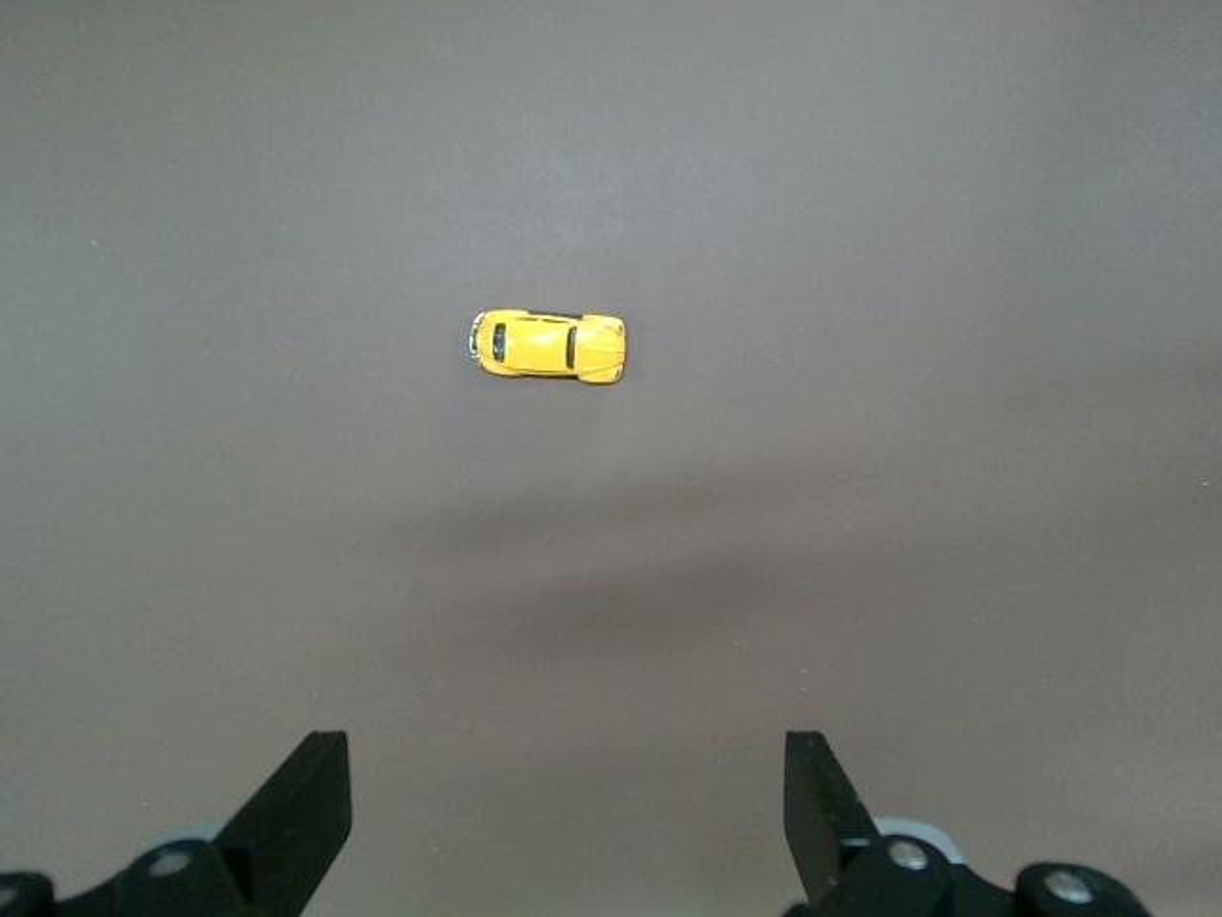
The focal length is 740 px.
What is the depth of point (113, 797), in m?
0.607
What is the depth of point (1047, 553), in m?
0.574
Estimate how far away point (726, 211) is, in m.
0.520
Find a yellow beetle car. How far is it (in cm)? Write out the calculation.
Position in the image: (516, 342)
Endpoints: (470, 339), (626, 351)
Size in pixels = √((626 - 470)² + (351 - 339)²) = 156 px
Actual size ≈ 11.0 cm
Distance from the camera = focal length · actual size / size in pixels = 740 · 11.0 / 156 = 52.2 cm
